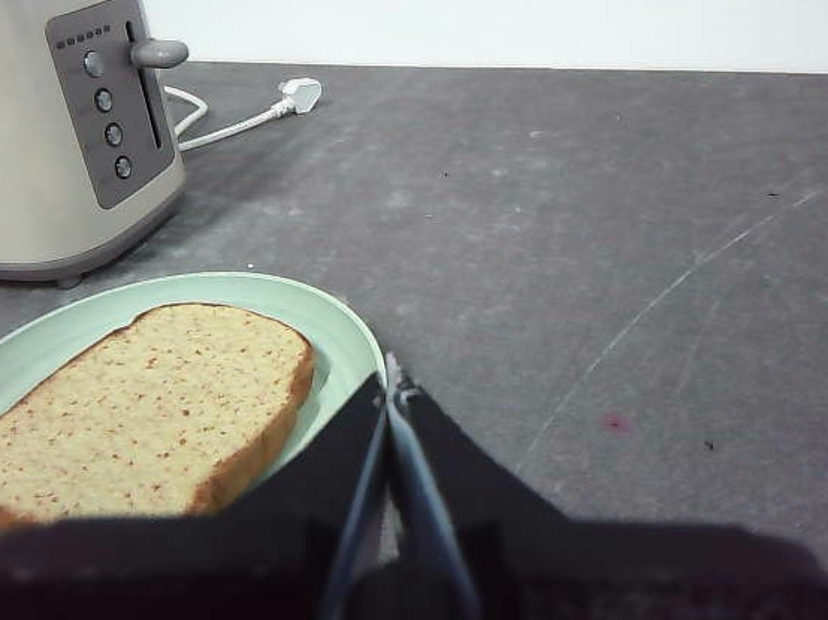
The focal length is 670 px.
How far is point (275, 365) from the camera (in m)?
0.308
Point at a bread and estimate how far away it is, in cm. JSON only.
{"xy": [174, 411], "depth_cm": 28.3}
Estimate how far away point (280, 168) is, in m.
0.556
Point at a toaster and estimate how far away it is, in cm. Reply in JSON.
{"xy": [41, 163], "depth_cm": 36.7}
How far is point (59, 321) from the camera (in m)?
0.343
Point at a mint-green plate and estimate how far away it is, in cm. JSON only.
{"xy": [21, 359], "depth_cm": 32.6}
